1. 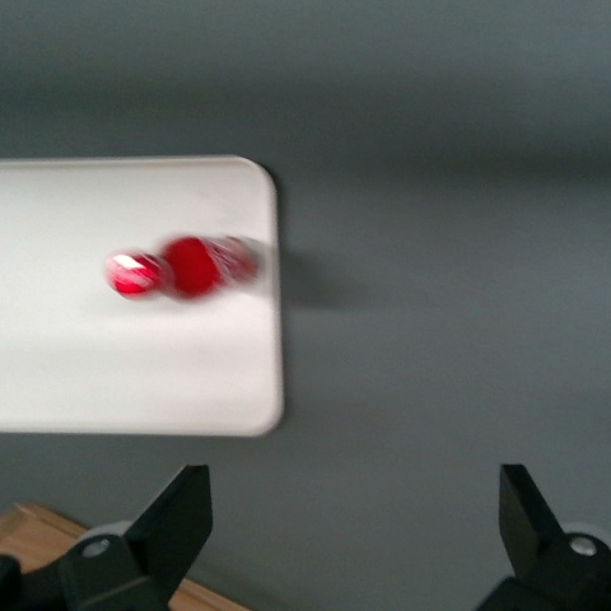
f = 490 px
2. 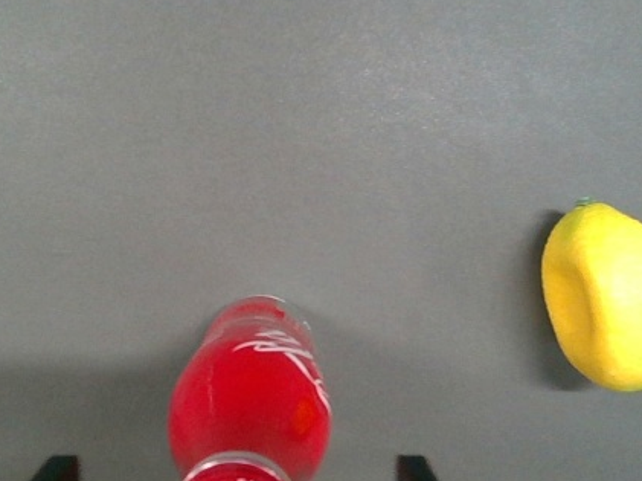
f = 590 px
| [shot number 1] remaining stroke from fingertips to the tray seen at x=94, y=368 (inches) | 13 |
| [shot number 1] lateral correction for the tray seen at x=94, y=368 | left |
